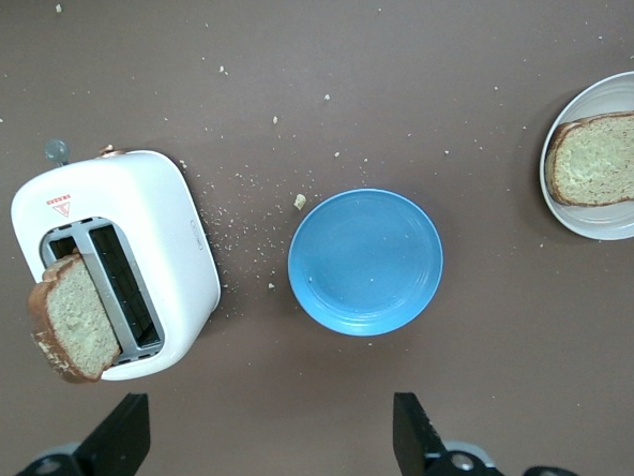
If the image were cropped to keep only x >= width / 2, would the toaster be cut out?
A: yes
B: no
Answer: A
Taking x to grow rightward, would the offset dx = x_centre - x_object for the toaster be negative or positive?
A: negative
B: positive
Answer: B
